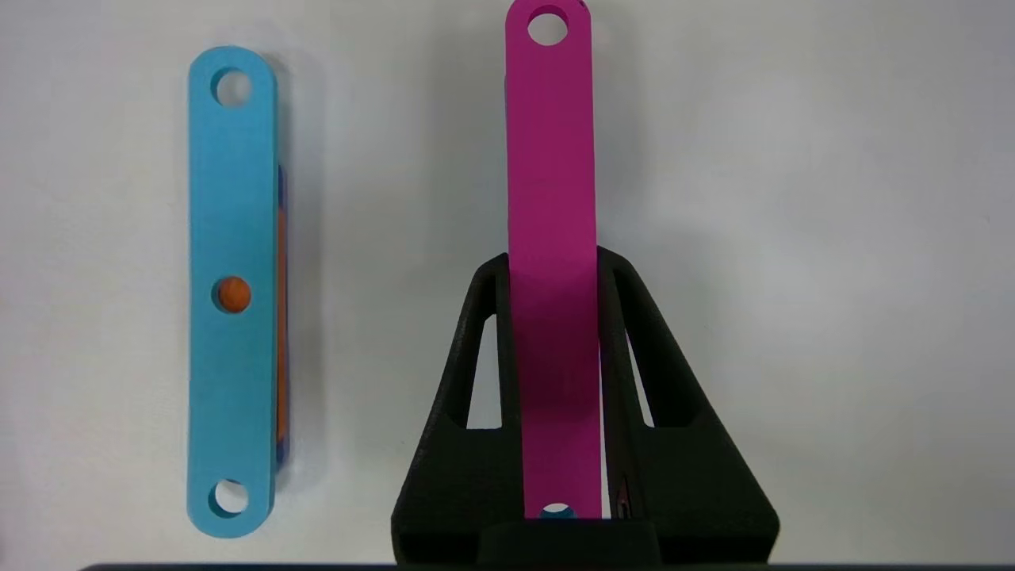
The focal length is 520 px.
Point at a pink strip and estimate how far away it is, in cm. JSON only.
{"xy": [548, 82], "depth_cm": 12.0}
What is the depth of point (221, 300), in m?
0.128
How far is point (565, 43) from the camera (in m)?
0.119
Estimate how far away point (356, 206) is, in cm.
13.9
